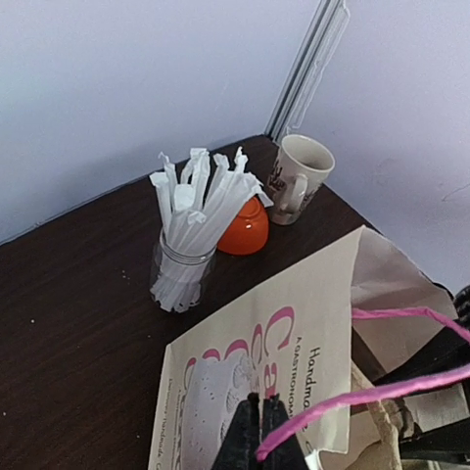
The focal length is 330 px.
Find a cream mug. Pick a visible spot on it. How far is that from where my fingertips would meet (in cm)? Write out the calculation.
Where the fingertips would meet: at (261, 412), depth ~ 9.3 cm
Cream mug: at (305, 171), depth ~ 47.5 cm
Ahead = object depth - fingertip depth = 47.5 - 9.3 = 38.2 cm
Right of the fingertips ~ 6.9 cm
Down from the fingertips ~ -16.0 cm
Total distance = sqrt(ahead**2 + right**2 + down**2) = sqrt(38.2**2 + 6.9**2 + (-16.0)**2) = 42.0 cm
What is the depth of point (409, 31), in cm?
48.6
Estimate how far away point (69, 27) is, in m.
0.271
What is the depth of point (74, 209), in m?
0.461
